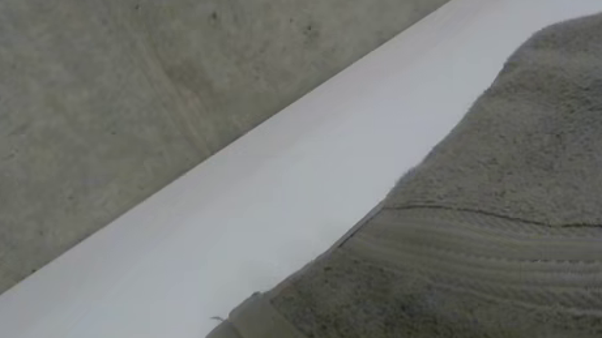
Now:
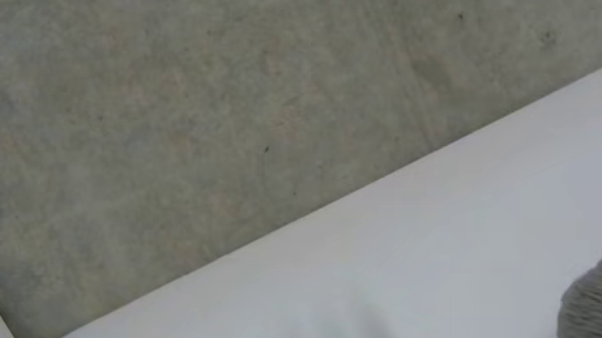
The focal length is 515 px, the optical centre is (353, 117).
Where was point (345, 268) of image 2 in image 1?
[77, 313]
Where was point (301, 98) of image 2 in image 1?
[32, 124]
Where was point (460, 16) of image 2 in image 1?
[213, 15]
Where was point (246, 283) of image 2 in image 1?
out of view
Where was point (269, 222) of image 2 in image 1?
[12, 273]
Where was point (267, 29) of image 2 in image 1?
out of view
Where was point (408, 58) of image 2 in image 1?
[160, 65]
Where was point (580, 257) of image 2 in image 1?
[296, 255]
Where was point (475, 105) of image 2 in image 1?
[244, 106]
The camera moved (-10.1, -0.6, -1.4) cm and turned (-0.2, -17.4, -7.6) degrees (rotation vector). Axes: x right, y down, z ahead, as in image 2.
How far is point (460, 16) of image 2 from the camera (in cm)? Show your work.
In image 1: (213, 15)
Lens distortion: small
Corrected for the turn = (213, 15) rotated by (0.2, 17.4, 7.6) degrees = (386, 9)
Shift in x = 386 - 460 = -74 px
Pixels from centre = 386 - 353 = 33 px
Depth = (focal length · move right - pixels from centre · move ahead) / shift = (515 · (-10.1) - 33 · (-1.4)) / (-74) = (-5201.5 - (-46.2)) / (-74) = -5155.3 / (-74) = 69.7 cm
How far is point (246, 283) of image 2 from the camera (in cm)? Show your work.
In image 1: out of view, so can't triangulate
Depth ≈ 53.6 cm
